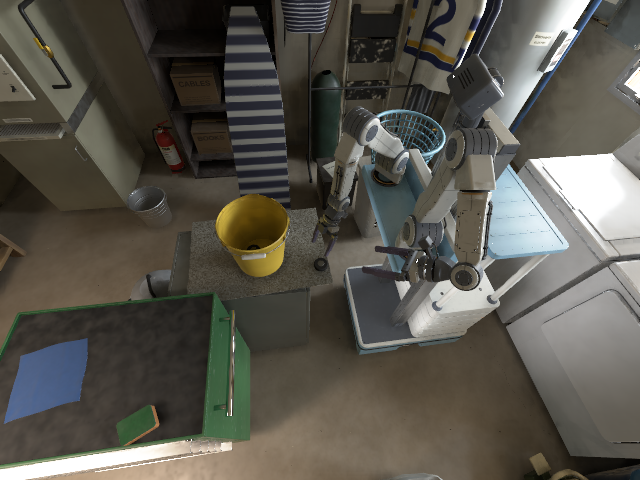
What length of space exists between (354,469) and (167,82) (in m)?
2.884

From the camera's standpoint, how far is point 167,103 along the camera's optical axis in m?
2.208

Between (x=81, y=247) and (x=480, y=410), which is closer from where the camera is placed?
(x=480, y=410)

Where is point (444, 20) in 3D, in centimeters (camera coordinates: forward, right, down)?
(196.5, 83.7, -147.6)

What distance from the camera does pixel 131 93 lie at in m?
2.505

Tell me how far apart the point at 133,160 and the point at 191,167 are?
1.845 ft

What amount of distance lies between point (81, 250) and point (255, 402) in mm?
1826

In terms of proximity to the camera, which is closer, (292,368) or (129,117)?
(292,368)

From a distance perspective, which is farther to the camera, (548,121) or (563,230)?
(548,121)

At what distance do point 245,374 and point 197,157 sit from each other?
1.962 m

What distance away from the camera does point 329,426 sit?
169.4 cm

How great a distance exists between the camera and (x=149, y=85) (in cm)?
247.3

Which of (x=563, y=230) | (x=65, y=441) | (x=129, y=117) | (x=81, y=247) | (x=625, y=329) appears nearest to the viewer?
(x=65, y=441)

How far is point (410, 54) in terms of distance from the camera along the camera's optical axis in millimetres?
2284

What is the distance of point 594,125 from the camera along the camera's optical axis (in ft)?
7.552

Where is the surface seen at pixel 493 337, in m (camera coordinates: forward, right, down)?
(2.030, 1.205, 0.677)

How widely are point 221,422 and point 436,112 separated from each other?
127.65 inches

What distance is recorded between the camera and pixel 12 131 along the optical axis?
191.8cm

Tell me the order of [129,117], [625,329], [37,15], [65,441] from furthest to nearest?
1. [129,117]
2. [37,15]
3. [625,329]
4. [65,441]

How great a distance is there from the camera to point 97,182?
230.5cm

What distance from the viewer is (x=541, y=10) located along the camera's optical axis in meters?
1.835

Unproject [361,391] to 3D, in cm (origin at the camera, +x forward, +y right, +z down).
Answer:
(180.5, 25.6, 93.6)

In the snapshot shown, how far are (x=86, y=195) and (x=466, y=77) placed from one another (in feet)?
9.246
